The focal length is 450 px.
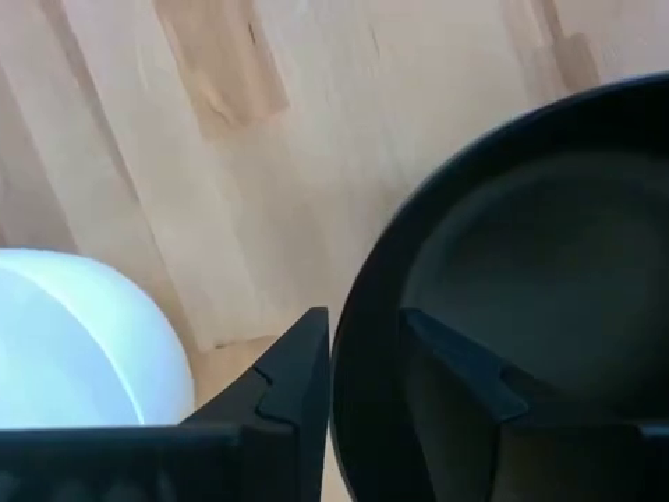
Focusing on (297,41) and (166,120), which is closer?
(297,41)

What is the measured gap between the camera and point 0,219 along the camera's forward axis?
24.6cm

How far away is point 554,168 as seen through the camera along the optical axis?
162 millimetres

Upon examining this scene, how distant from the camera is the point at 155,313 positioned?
0.716ft

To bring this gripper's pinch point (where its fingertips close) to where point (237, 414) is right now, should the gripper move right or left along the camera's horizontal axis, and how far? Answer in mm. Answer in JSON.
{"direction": "left", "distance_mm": 23}

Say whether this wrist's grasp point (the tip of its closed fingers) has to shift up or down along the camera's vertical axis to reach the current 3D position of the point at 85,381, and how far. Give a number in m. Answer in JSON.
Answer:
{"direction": "down", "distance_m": 0.054}

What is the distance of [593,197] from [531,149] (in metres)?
0.031

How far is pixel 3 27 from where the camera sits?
220 millimetres

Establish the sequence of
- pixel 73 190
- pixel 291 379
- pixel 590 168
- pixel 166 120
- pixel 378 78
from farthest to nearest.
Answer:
pixel 73 190, pixel 166 120, pixel 378 78, pixel 590 168, pixel 291 379

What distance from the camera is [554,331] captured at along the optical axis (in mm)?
180

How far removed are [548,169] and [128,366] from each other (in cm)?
17.5

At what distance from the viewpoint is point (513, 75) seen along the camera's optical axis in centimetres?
16.8

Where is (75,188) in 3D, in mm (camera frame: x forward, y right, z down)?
(228, -131, -31)

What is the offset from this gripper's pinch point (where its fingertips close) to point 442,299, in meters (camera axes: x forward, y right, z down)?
(0.074, 0.033, 0.001)

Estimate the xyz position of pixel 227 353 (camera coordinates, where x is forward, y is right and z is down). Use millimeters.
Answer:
(226, -53, 51)

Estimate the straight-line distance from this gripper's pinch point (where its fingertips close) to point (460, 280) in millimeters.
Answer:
82

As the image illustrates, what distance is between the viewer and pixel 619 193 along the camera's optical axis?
16.2cm

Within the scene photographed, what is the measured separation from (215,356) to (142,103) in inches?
4.96

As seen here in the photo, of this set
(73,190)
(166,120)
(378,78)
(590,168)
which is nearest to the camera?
(590,168)

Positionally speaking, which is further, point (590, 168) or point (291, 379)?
point (590, 168)

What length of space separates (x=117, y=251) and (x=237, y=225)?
70mm

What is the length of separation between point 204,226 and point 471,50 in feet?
0.450

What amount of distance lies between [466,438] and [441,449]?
0.040 ft

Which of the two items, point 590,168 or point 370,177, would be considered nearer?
point 590,168

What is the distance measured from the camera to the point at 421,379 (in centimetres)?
8.9

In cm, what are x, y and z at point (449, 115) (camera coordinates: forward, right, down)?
(17.7, 4.5, -5.3)

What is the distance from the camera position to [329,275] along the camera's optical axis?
204mm
